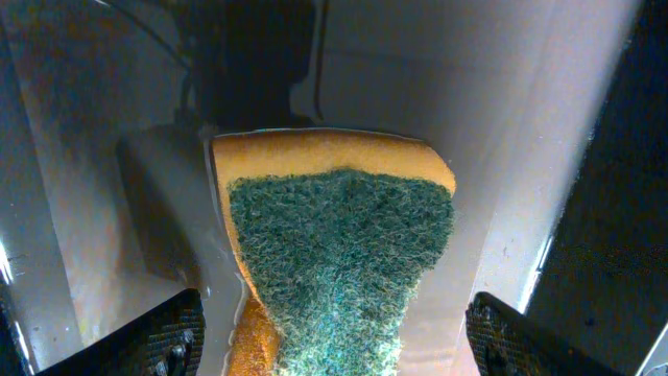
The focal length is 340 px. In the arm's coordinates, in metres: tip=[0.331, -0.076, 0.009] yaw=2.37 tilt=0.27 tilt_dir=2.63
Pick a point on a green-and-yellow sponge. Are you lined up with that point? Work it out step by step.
Green-and-yellow sponge: pixel (339, 251)
Going straight down, the gripper lands at: (334, 308)
Error right in the image ≈ 0.000 m
Error up in the image ≈ 0.023 m
Image right, in the arm's axes = (cos(yaw), sin(yaw)) = (cos(2.37), sin(2.37)) = (-0.717, 0.697)
Image up, in the arm's axes = (-sin(yaw), cos(yaw)) = (-0.697, -0.717)
Move = error right · image right + error up · image up = 0.000 · (-0.717, 0.697) + 0.023 · (-0.697, -0.717) = (-0.016, -0.016) m
Target = tip + move = (0.331, -0.076) + (-0.016, -0.016) = (0.315, -0.092) m
Distance to move = √((-0.016)² + (-0.016)²) = 0.023 m
Lined up (within 0.02 m)? 0.023 ≥ 0.02, so no
